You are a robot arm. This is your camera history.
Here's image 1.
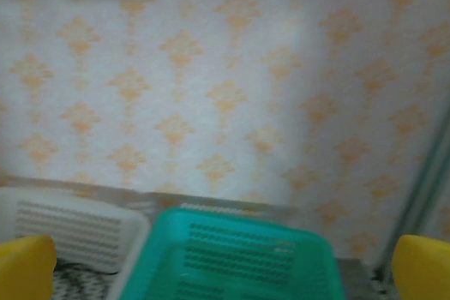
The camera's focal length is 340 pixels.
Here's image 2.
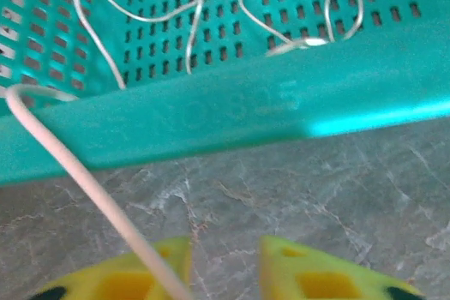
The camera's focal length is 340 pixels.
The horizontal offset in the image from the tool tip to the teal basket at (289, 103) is 1.1 cm right.
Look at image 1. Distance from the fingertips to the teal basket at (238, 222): 44.0 cm.
